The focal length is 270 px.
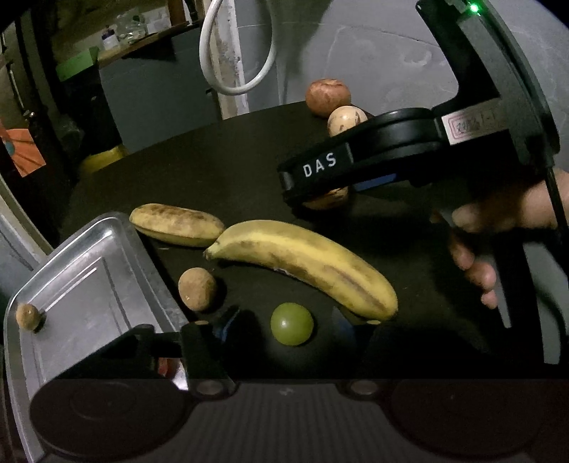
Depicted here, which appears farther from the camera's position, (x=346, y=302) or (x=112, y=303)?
(x=112, y=303)

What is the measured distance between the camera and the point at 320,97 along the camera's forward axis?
0.327 m

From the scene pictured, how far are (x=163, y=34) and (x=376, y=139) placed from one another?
3.154 feet

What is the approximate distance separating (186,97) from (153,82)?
0.505 feet

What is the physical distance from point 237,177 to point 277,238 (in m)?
0.130

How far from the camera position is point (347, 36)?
0.327 m

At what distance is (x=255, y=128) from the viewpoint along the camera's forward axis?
0.348 meters

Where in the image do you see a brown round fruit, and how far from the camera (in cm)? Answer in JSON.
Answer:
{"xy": [197, 289], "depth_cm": 16.4}

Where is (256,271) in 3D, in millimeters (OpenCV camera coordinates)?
(-23, 20, 198)

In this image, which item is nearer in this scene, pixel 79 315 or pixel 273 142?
pixel 79 315

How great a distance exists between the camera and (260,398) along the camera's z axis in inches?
2.13

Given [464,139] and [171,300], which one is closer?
[464,139]

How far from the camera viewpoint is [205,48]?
14.44 inches

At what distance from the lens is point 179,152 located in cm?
32.1

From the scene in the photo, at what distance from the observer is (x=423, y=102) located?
0.920 ft

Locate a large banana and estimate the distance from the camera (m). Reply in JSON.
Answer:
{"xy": [306, 265], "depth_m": 0.164}

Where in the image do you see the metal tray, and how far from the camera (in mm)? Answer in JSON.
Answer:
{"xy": [89, 278], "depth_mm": 199}

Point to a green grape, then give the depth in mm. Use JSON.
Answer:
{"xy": [292, 323], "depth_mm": 149}

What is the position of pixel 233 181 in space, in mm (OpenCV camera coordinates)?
(-57, -66, 269)

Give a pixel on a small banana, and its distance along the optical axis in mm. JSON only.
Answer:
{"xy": [176, 224], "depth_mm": 193}

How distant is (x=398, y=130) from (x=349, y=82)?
39.0 centimetres

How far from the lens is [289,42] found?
1.535 ft
